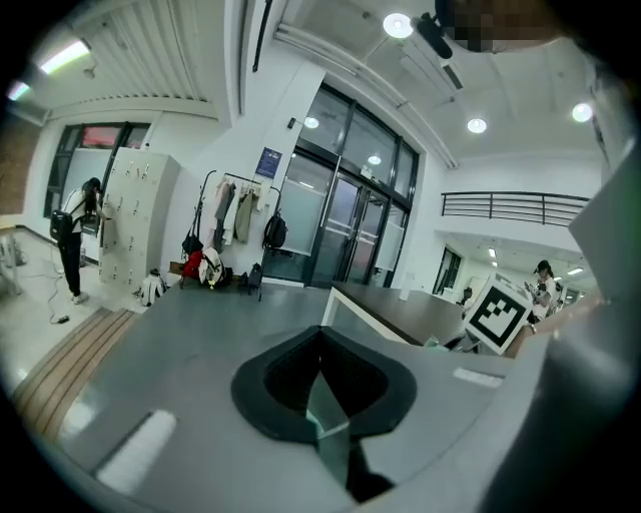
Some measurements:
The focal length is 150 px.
(1) what is distance of the surface at (x=444, y=149) to the camera
(in m)
Solution: 3.34
(2) Which has the larger depth value, the surface at (x=392, y=305) or the surface at (x=377, y=139)?
Solution: surface at (x=377, y=139)
(3) Along the viewing direction, how far away is the surface at (x=256, y=118)? (in m)
Solution: 1.79
(4) how far away is the surface at (x=259, y=184) from the camera in this shot
(in m)
Solution: 1.85
(5) Estimate the camera's range to the surface at (x=433, y=171). (in m)
Solution: 3.79
